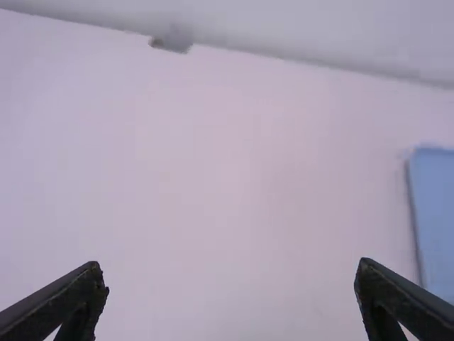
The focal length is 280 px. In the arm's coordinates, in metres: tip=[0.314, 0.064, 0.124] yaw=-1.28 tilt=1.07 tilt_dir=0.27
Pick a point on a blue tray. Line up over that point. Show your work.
Blue tray: pixel (436, 214)
Going straight down, the gripper lands at: (224, 330)
Gap right in the picture ≈ 0.224 m
Gap up in the picture ≈ 0.107 m
Picture right, in the arm's axes = (cos(yaw), sin(yaw)) = (cos(-1.28), sin(-1.28)) = (0.287, -0.958)
Picture up, in the arm's axes = (-sin(yaw), cos(yaw)) = (0.958, 0.287)
Move = gap right * picture right + gap up * picture up = 0.224 * (0.287, -0.958) + 0.107 * (0.958, 0.287) = (0.167, -0.184) m
Target = tip + move = (0.314, 0.064) + (0.167, -0.184) = (0.481, -0.120) m
Length of the move = sqrt(0.167^2 + (-0.184)^2) = 0.248 m
Lined up before moving (within 0.02 m)? 0.248 >= 0.02, so no
